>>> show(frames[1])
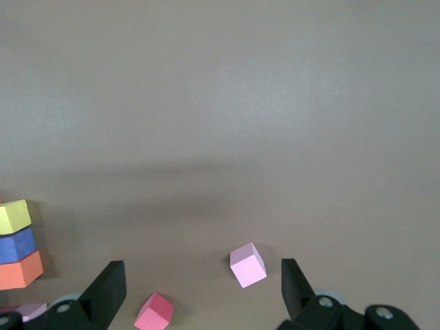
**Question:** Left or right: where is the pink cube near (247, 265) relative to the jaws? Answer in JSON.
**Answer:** {"result": "right"}

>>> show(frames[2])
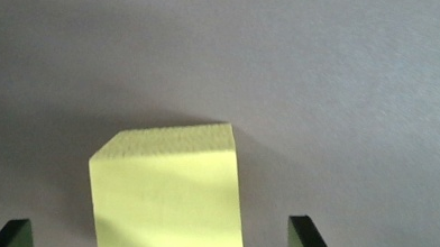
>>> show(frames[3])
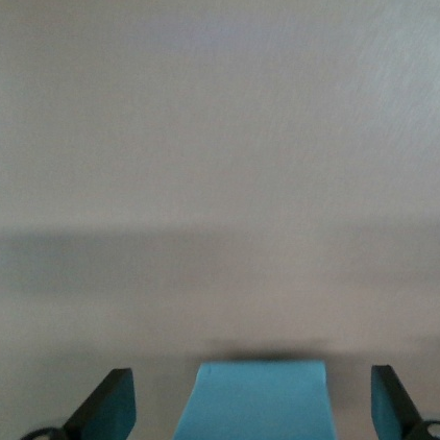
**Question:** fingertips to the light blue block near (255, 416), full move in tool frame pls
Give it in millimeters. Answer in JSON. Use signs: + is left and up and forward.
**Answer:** {"left_mm": -1, "up_mm": -13, "forward_mm": -11}

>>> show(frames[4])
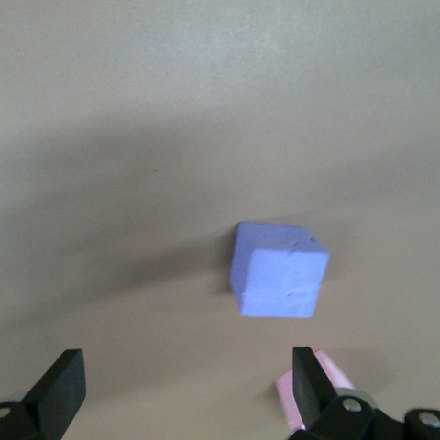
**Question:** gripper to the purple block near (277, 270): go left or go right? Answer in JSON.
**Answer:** {"result": "right"}

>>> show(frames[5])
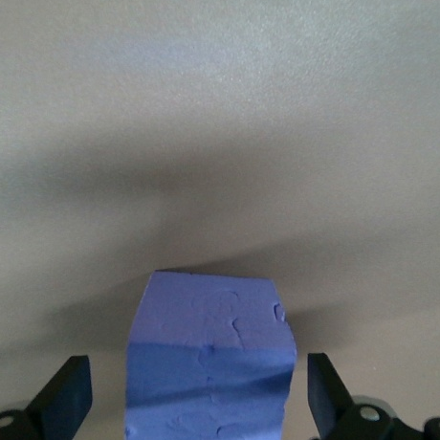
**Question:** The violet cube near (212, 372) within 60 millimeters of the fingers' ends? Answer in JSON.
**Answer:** {"result": true}

